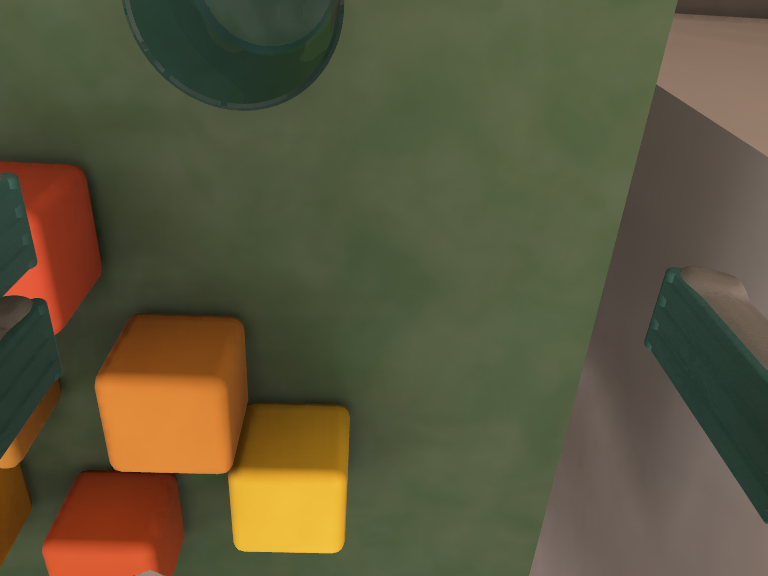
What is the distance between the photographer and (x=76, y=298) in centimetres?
26.5

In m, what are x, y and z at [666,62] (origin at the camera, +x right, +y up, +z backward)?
(0.281, 0.225, -0.667)

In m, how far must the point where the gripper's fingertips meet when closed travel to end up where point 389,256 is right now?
0.164

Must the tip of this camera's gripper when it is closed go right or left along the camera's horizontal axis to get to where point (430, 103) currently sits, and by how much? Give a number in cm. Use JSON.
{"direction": "right", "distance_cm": 2.4}

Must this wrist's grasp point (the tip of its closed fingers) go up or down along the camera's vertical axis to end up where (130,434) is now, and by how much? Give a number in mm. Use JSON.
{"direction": "down", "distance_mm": 60}

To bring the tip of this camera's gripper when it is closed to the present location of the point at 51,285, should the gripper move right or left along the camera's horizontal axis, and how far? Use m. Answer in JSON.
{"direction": "left", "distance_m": 0.115}

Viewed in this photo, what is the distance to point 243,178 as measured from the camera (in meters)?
0.276

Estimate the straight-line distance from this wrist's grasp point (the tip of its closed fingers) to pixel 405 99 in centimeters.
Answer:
14.9

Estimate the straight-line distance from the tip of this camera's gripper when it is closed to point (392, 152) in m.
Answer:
0.151

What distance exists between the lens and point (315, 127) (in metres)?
0.266

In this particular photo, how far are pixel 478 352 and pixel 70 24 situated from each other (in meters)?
0.220

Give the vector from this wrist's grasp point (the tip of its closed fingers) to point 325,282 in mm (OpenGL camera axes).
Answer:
(-21, 3, -170)

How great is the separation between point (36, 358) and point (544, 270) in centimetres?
22.3

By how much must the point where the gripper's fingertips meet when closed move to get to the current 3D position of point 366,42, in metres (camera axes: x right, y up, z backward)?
(-0.001, 0.093, -0.118)

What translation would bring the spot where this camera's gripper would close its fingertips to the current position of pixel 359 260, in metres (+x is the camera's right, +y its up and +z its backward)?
(-0.005, 0.013, -0.164)

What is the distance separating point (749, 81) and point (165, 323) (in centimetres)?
57.0

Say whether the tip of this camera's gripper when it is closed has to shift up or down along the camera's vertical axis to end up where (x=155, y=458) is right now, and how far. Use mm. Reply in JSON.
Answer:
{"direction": "down", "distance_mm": 71}

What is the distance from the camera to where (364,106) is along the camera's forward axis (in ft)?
0.861

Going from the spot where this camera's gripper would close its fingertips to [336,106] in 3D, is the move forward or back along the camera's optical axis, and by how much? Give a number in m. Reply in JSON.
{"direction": "forward", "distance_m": 0.130}

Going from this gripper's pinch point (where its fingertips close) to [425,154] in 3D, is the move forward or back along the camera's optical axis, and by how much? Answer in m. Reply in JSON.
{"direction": "forward", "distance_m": 0.140}
